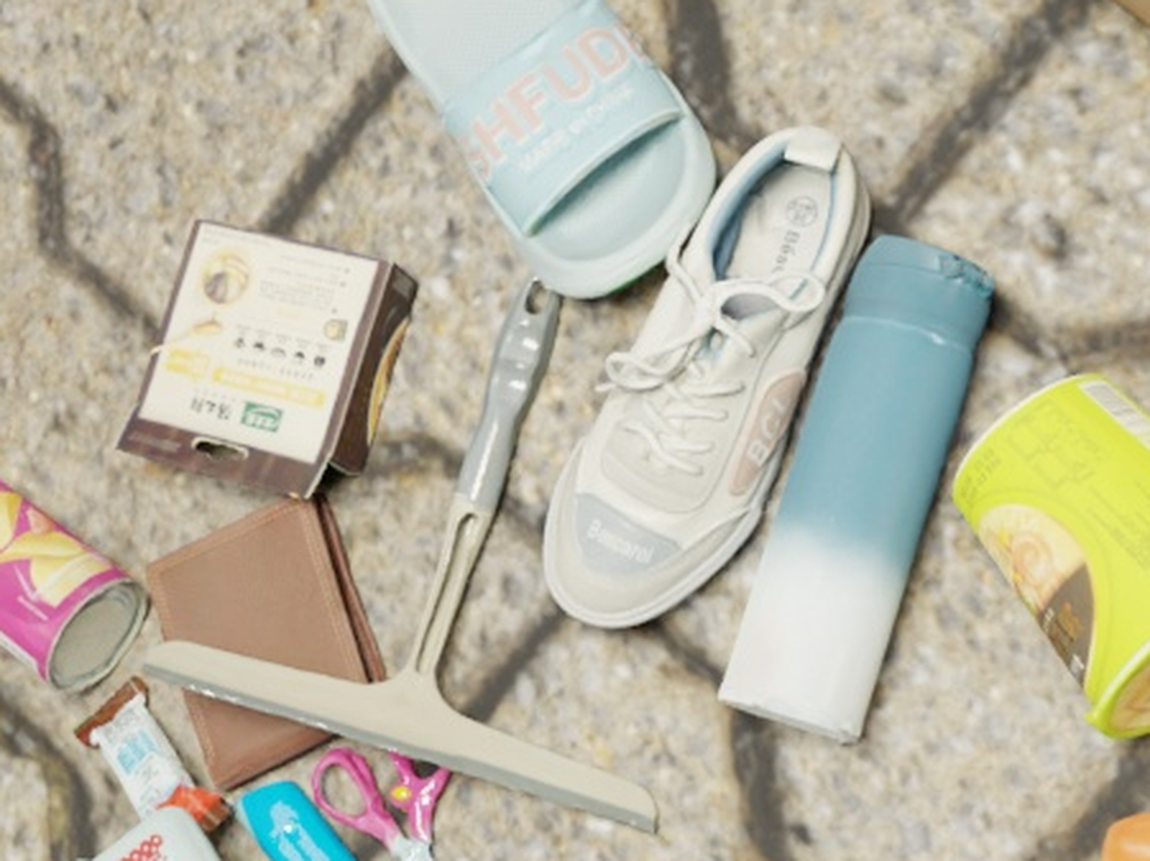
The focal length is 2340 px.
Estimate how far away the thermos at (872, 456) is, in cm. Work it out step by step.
Edge pixels: (934, 247), (786, 726)
Physical size parallel to the image plane ≈ 21.9 cm
Apparent size = sqrt((934 - 786)^2 + (726 - 247)^2) = 501 px
Distance = focal length * physical size / apparent size = 2340 * 21.9 / 501 = 102.3 cm
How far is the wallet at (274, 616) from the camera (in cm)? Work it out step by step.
Edge pixels: (206, 534), (312, 749)
Physical size parallel to the image plane ≈ 11.8 cm
Apparent size = sqrt((312 - 206)^2 + (749 - 534)^2) = 240 px
Distance = focal length * physical size / apparent size = 2340 * 11.8 / 240 = 115.0 cm
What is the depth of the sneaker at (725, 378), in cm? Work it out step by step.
Edge pixels: (810, 128), (608, 628)
Physical size parallel to the image plane ≈ 23.9 cm
Apparent size = sqrt((810 - 608)^2 + (628 - 128)^2) = 539 px
Distance = focal length * physical size / apparent size = 2340 * 23.9 / 539 = 103.8 cm
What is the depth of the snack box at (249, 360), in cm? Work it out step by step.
Edge pixels: (305, 243), (232, 482)
Physical size parallel to the image plane ≈ 12.4 cm
Apparent size = sqrt((305 - 232)^2 + (482 - 243)^2) = 250 px
Distance = focal length * physical size / apparent size = 2340 * 12.4 / 250 = 116.1 cm
